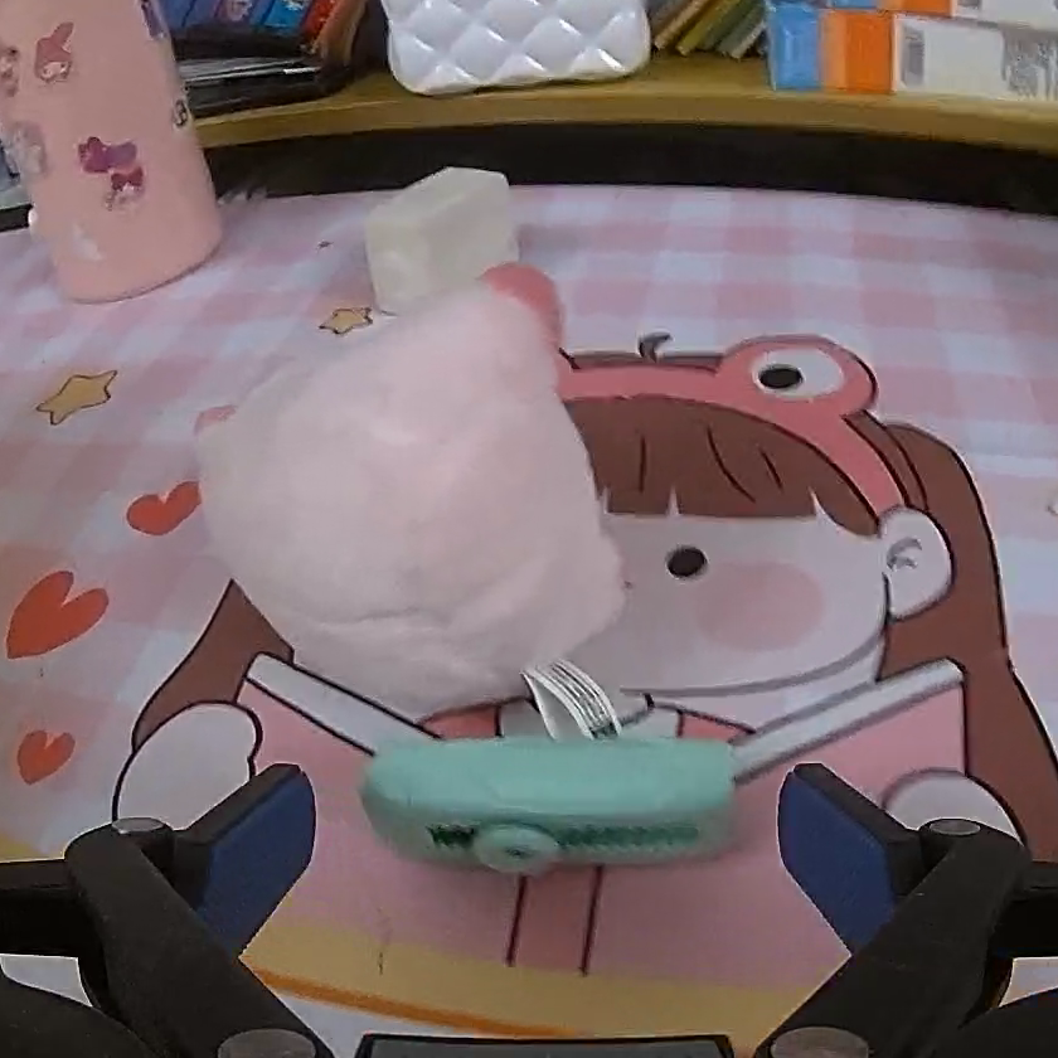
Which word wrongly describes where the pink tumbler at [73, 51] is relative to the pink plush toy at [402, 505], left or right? Right
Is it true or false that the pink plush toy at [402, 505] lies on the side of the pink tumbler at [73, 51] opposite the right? False
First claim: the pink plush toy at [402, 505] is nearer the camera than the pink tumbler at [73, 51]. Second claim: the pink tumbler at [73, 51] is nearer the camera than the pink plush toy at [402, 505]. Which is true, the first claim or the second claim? The first claim
